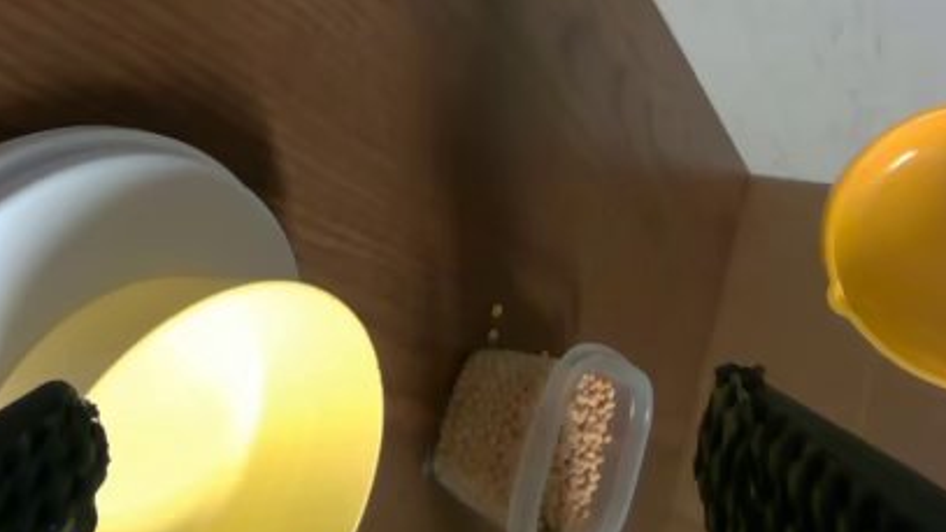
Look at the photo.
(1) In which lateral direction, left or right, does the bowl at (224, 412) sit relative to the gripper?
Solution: Left.
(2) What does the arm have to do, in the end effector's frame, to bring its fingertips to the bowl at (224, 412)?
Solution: 5.8 cm left, 10.9 cm down and 11.2 cm forward.
